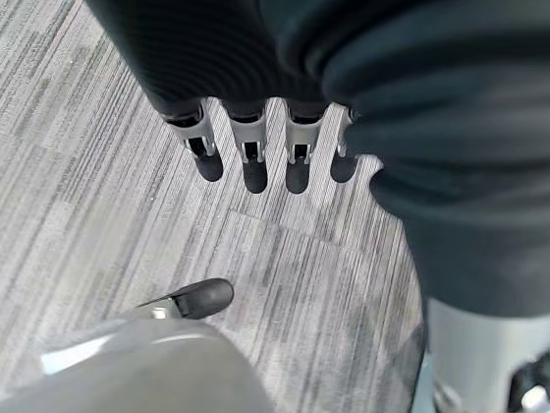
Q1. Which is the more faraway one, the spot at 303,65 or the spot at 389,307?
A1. The spot at 389,307.

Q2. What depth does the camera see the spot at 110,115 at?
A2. 600 mm.

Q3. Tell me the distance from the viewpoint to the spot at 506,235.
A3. 59 mm.

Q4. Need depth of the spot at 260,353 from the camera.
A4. 526 mm.

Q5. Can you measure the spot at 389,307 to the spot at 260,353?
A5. 253 mm.

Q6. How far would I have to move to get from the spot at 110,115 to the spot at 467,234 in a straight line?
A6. 663 mm.

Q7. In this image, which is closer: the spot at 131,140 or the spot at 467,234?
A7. The spot at 467,234.

